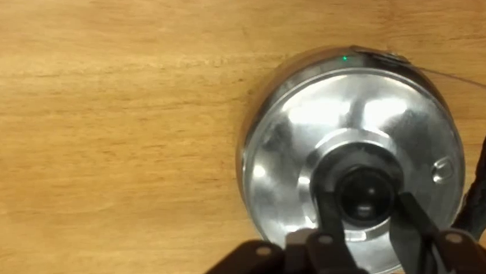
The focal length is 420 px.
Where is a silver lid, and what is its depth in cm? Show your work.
Location: (350, 98)
Edges: (239, 155), (456, 129)
Size in pixels = √((456 - 239)² + (155 - 129)²) = 219 px
Real size ≈ 9.1 cm
Depth = focal length · real size / size in pixels = 420 · 9.1 / 219 = 17.5 cm
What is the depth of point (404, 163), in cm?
17.4
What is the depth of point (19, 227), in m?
0.27
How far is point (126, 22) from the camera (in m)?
0.23
